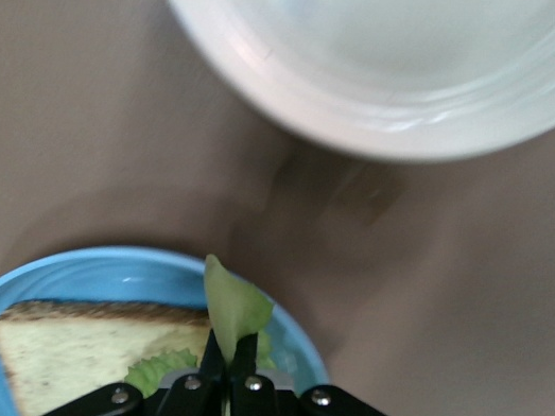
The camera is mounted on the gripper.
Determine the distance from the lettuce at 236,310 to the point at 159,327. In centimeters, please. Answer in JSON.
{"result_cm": 6.9}
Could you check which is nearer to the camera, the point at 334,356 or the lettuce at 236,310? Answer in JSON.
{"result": "lettuce at 236,310"}
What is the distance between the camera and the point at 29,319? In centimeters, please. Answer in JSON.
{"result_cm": 19.9}
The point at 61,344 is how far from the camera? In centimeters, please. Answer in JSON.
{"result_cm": 20.6}
